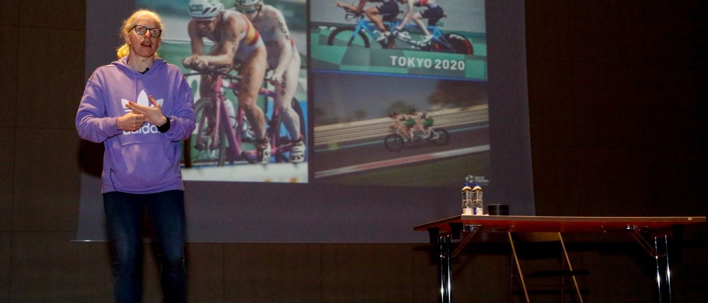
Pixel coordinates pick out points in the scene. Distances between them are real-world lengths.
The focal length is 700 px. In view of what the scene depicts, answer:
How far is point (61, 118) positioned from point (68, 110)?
0.07m

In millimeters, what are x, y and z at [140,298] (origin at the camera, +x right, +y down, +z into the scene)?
(-709, 487, 2311)

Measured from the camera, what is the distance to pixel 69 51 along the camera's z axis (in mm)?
4453

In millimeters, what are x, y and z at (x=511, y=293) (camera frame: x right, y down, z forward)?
(929, 841, 4113)

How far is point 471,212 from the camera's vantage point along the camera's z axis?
341 centimetres

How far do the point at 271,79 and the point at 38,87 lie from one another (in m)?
1.47

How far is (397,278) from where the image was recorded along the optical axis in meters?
5.00

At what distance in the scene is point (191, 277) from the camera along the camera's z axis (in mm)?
4566

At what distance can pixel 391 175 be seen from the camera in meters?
4.95

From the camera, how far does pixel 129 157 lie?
233cm

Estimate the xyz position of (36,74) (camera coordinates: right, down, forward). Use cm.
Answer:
(-200, -49, 438)

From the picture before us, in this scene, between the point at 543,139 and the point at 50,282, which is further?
the point at 543,139

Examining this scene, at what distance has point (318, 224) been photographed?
4781 millimetres

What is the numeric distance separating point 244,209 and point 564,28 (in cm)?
296

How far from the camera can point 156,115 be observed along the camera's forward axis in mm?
2252

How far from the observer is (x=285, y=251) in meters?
4.77

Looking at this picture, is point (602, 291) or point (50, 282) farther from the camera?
point (602, 291)

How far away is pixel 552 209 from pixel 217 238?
2.58m

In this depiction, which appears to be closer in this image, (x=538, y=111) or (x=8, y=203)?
(x=8, y=203)

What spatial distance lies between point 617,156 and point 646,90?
0.63m

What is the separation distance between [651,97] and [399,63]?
2.23 meters
